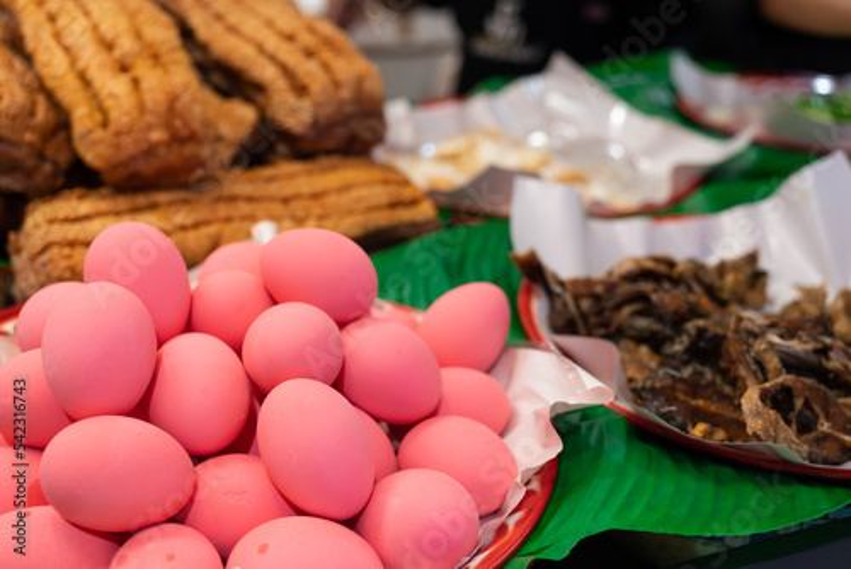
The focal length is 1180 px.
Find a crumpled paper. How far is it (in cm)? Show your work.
Pixel: (572, 137)
Edge pixels: (388, 123), (739, 150)
Apparent size = √((739 - 388)² + (150 - 123)²) = 352 px
Real size ≈ 26.7 cm
Distance from the camera = focal length · real size / apparent size = 1180 · 26.7 / 352 = 89.5 cm
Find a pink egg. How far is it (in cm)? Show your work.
Pixel: (116, 474)
Edge pixels: (41, 469), (194, 479)
Apparent size = √((194 - 41)² + (479 - 469)²) = 153 px
Real size ≈ 5.7 cm
Distance from the camera = focal length · real size / apparent size = 1180 · 5.7 / 153 = 44.0 cm
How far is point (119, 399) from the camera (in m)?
0.46
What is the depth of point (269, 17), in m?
0.75
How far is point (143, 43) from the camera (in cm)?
65.6
